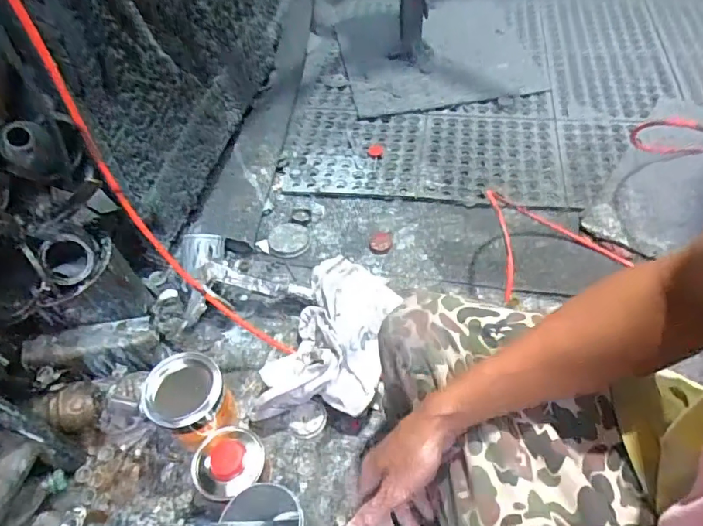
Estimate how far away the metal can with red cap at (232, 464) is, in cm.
70.3
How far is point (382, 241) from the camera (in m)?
0.958
